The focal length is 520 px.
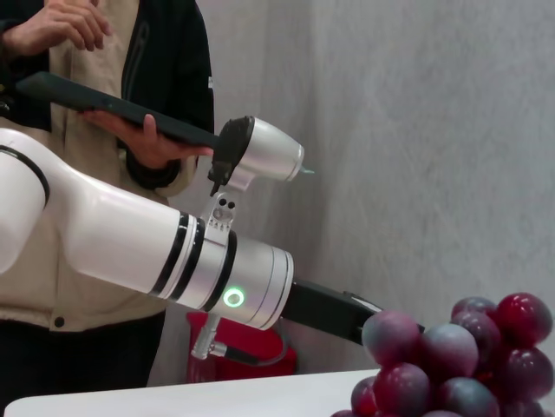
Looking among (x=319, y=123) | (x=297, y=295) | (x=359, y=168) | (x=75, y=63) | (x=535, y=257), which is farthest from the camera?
(x=319, y=123)

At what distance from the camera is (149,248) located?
309 mm

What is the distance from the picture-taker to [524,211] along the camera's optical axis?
67.1cm

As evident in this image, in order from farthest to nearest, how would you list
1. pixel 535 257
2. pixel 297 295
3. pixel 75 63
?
pixel 75 63, pixel 535 257, pixel 297 295

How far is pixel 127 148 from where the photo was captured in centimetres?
78.1

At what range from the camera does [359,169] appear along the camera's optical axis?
1029 mm

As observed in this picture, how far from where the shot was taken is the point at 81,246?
0.30m

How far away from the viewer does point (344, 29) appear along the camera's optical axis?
111.0 cm

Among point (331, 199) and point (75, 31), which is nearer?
point (75, 31)

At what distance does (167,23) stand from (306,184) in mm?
496

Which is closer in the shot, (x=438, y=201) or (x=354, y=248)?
(x=438, y=201)

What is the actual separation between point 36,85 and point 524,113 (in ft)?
2.01

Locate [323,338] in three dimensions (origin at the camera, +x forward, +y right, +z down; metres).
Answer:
(1.150, 0.089, 0.281)

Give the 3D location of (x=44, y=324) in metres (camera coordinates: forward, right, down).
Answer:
(0.838, -0.377, 0.181)

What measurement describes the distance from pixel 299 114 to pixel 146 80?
1.600 ft

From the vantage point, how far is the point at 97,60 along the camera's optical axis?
81.1 cm

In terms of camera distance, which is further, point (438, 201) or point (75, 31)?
point (438, 201)

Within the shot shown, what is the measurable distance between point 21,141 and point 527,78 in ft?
1.99

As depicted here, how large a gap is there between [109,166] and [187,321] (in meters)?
0.91

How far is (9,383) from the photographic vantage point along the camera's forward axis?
865 mm

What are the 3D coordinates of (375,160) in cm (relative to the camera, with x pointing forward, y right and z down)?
(98.2, 17.1, -9.2)

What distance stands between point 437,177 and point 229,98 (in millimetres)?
891

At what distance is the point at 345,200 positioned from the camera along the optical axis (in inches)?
42.27
